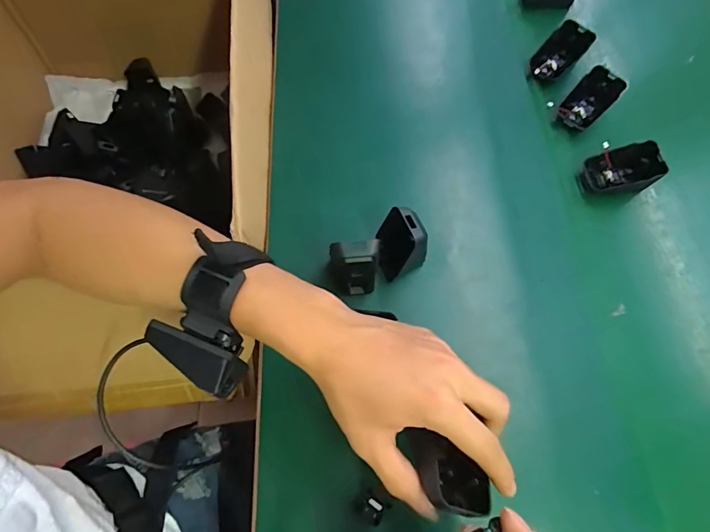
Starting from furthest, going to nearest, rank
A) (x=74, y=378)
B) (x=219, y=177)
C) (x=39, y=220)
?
1. (x=219, y=177)
2. (x=74, y=378)
3. (x=39, y=220)

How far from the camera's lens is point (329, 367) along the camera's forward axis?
248 mm

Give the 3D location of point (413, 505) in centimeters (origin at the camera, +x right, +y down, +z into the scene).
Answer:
(3.4, 14.1, 25.0)

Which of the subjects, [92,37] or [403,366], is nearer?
[403,366]

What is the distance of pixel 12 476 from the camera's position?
0.292m

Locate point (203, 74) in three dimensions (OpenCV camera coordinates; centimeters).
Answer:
(-28.5, -36.3, 80.5)

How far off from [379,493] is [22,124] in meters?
0.833

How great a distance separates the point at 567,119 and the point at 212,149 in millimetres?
565

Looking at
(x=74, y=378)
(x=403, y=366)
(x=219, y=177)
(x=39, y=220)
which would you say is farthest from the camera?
(x=219, y=177)

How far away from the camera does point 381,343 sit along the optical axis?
25.5 cm

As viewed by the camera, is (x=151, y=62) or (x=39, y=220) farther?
(x=151, y=62)

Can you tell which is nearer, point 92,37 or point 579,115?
point 579,115

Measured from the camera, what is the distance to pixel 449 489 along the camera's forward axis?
0.841 ft

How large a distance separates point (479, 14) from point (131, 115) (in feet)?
1.875

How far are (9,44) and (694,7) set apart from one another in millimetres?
1517

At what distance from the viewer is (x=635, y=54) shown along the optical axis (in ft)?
4.288

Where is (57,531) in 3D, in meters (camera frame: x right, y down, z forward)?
(-0.217, 0.195, 0.311)

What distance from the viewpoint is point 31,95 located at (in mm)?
708

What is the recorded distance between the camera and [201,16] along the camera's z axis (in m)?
0.728

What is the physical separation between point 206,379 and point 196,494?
218mm

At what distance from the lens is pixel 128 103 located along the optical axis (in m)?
0.729

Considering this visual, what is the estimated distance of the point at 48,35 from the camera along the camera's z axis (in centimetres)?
71.4

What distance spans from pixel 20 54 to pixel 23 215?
1.912ft
